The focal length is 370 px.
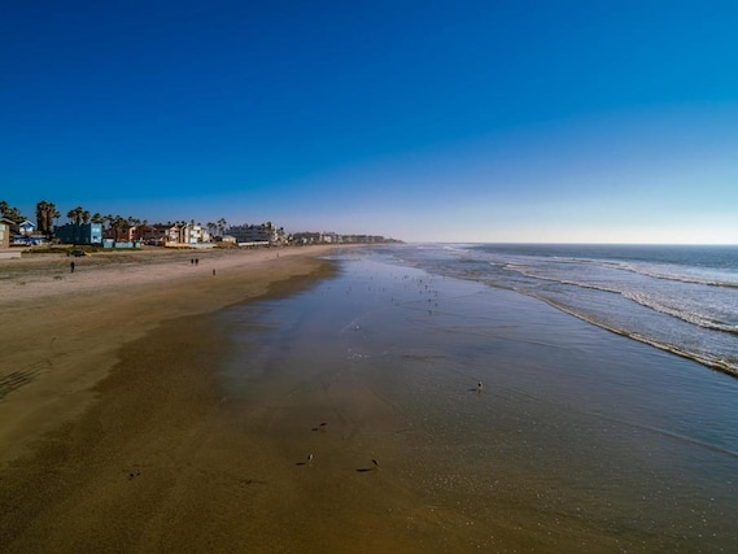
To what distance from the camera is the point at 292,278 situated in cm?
3660

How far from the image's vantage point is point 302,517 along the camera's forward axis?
4576mm

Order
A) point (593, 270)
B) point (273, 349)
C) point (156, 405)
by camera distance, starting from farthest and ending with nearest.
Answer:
1. point (593, 270)
2. point (273, 349)
3. point (156, 405)

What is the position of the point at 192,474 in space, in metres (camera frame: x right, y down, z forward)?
(-2.52, 2.81, 5.20)

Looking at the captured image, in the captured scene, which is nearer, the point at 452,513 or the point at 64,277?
the point at 452,513

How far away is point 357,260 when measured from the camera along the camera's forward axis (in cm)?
7522

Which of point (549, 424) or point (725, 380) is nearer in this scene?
point (549, 424)

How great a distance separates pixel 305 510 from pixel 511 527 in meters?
2.53

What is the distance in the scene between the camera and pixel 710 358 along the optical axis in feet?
41.2

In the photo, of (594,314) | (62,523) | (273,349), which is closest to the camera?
(62,523)

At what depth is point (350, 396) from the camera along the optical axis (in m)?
8.55

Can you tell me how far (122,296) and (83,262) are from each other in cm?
3320

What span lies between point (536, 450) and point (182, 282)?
98.9ft

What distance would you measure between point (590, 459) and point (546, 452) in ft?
2.17

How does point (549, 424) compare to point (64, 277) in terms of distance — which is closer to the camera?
point (549, 424)

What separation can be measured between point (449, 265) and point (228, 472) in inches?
2150

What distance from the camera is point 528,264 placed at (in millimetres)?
66322

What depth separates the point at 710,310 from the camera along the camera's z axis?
22.1 meters

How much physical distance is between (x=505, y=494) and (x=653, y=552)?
160cm

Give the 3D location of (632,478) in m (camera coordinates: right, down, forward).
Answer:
(4.00, 3.07, 5.91)

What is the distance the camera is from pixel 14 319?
551 inches

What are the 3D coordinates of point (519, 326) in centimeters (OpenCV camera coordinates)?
(647, 215, 1656)

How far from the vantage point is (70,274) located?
32270 millimetres
